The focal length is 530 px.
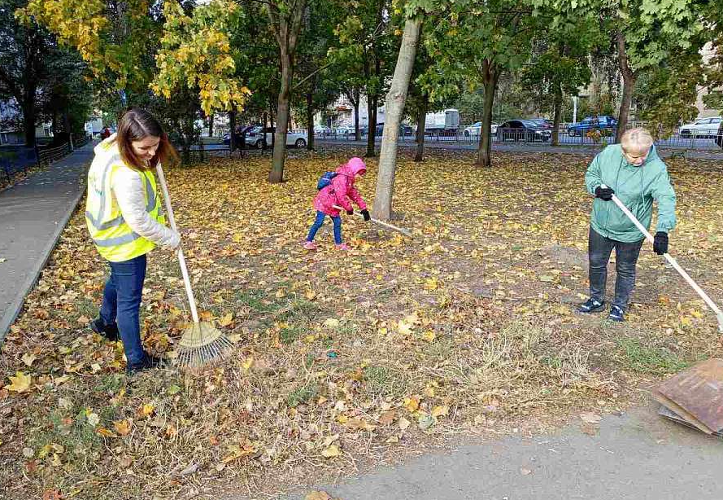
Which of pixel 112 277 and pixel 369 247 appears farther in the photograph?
pixel 369 247

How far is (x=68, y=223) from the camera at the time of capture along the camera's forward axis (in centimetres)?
977

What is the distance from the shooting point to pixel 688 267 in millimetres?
6300

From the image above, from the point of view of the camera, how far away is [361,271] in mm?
6315

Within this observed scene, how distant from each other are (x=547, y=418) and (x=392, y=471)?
44.7 inches

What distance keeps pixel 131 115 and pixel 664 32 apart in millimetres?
8069

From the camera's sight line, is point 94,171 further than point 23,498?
Yes

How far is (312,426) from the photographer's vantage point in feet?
10.9

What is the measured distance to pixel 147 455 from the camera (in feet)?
10.2

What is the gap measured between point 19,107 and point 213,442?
3653 cm

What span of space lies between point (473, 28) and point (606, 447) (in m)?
9.72

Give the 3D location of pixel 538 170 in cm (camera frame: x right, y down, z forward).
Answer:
(576, -258, 1704)

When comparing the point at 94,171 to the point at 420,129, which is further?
the point at 420,129

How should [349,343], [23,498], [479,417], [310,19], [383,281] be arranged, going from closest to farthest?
[23,498], [479,417], [349,343], [383,281], [310,19]

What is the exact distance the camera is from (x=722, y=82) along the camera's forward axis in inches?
528

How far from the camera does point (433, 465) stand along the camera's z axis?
301 cm

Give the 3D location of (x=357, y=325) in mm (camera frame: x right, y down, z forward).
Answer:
(-36, 679, 4759)

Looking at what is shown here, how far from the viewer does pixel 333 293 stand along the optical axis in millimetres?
5576

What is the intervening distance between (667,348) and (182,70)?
844cm

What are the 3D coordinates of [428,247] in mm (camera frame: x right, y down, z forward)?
(914, -28, 7199)

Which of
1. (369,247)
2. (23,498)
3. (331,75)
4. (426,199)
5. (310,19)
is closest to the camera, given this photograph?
(23,498)

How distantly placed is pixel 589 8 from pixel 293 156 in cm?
1818

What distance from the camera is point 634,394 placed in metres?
3.67
